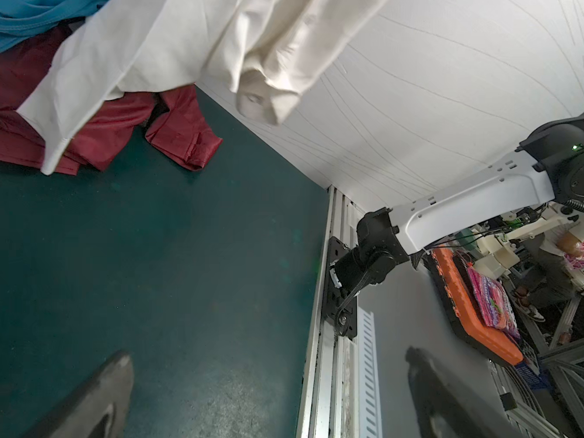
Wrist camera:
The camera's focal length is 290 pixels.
the point at column 422, row 363 vs the point at column 474, row 157, which is further away
the point at column 474, row 157
Can you tell how far the point at column 349, row 398 is from the camera in centimetres?
42.8 cm
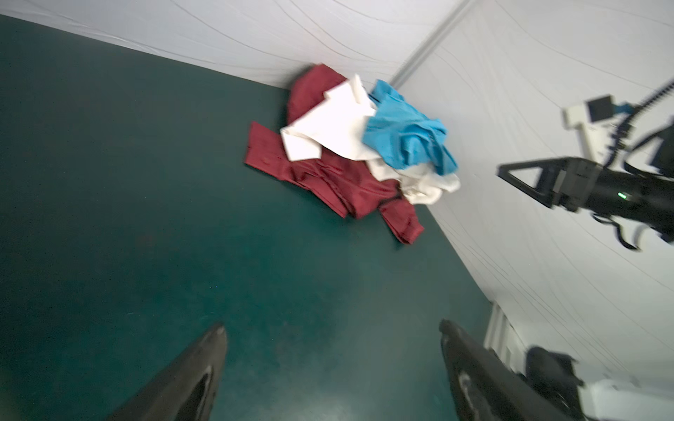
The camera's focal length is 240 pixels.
Can you tell how far the point at column 195, row 20 is from the camera in centimetres?
35.5 cm
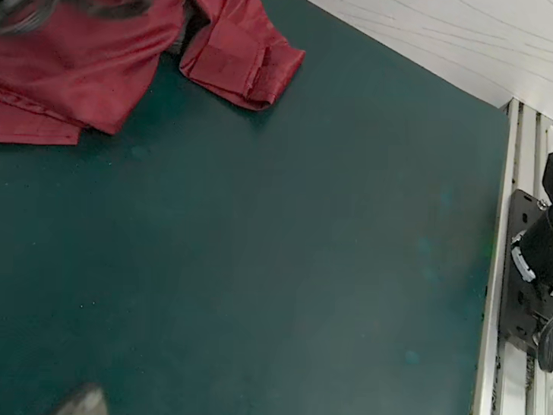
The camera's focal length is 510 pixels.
Can you tell how far the point at column 59, row 210 is from the camera in centimetres?
41.6 cm
